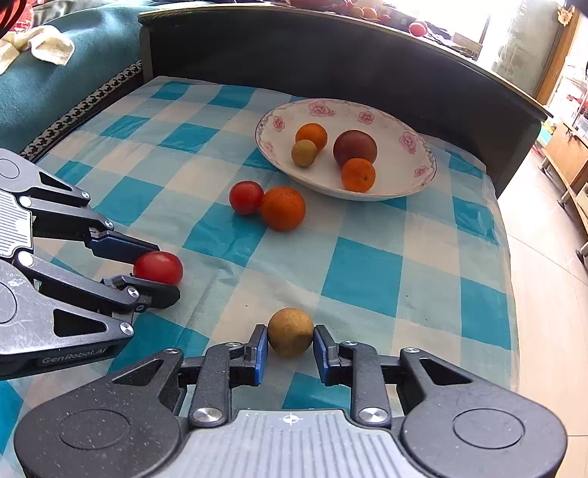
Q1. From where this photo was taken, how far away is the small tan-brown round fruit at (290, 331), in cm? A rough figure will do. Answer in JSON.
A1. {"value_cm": 13}

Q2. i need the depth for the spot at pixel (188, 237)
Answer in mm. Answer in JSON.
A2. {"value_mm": 205}

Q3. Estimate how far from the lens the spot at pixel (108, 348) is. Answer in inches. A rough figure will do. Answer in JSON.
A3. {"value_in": 4}

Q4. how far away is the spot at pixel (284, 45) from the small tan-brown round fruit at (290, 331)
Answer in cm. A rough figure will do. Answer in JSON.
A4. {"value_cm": 35}

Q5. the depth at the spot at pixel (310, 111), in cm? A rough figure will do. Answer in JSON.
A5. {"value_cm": 31}

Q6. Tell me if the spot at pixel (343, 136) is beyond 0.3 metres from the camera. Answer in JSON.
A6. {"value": false}

